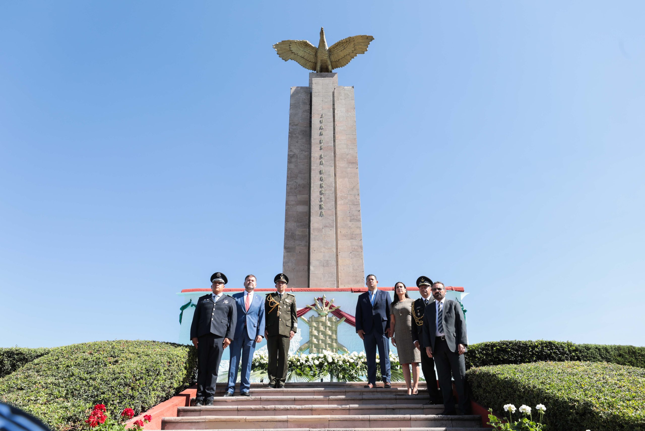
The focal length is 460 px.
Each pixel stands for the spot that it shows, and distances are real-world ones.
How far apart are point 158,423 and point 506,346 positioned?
200 inches

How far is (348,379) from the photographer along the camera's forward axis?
7379 millimetres

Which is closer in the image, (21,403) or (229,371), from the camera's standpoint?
(21,403)

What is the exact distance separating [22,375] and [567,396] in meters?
5.77

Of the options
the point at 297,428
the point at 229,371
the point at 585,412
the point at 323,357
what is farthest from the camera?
the point at 323,357

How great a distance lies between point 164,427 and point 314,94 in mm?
13454

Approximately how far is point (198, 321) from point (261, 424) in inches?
66.5

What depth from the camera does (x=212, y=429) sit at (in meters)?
5.19

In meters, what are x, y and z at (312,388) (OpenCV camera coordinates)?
(-0.14, 2.44, 6.43)

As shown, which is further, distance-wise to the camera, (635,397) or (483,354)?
(483,354)

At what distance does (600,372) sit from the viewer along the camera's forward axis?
16.6 feet

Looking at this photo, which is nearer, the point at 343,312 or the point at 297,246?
the point at 343,312

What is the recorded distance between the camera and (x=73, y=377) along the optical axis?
4.99 m

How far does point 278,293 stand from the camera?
22.7ft

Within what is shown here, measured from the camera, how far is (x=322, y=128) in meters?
16.1

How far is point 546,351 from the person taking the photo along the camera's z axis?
7.07 meters

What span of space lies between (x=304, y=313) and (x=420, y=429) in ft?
12.8

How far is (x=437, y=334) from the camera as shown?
575 centimetres

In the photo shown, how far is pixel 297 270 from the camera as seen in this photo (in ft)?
47.4

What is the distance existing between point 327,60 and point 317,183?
5.18m

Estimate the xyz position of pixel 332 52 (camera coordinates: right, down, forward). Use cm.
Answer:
(37, -613, 1714)

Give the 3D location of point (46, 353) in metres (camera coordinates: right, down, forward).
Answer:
(-4.80, 2.40, 7.90)

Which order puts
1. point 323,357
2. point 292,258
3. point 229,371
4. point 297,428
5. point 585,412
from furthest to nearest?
point 292,258
point 323,357
point 229,371
point 297,428
point 585,412
